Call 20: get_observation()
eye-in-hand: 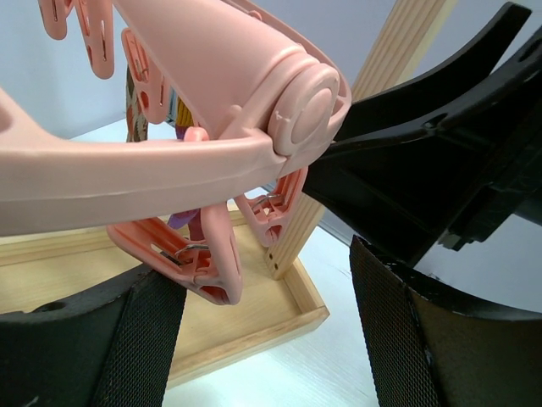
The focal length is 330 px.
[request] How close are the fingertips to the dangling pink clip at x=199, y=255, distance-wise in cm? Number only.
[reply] 5.4
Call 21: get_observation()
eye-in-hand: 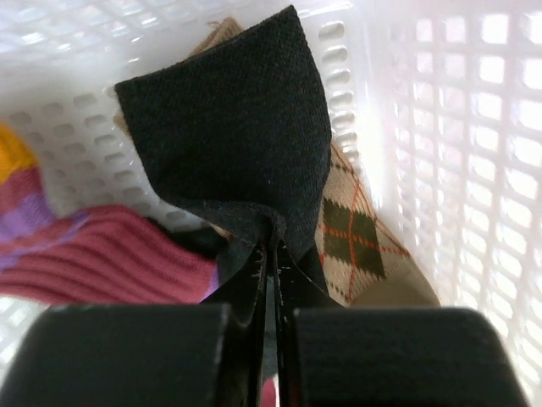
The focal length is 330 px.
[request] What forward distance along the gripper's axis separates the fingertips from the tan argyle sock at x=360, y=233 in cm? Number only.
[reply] 1.7
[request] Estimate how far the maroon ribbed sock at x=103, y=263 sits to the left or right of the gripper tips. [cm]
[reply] 8.2 left
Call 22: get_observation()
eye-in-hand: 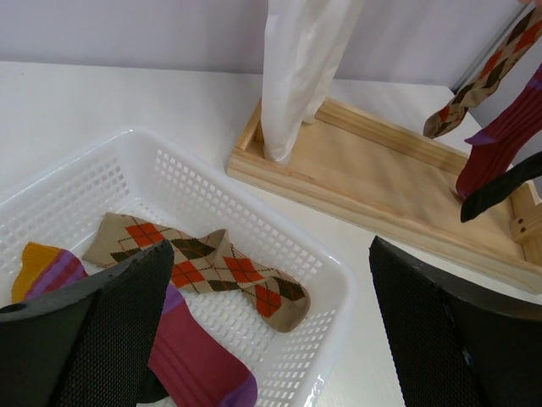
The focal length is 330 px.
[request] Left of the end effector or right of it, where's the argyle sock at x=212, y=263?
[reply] left
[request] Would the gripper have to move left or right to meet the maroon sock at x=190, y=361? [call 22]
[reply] left
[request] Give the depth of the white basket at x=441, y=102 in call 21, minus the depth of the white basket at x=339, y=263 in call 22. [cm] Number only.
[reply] -25.8
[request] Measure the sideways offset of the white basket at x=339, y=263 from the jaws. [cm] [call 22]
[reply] 7.5 right
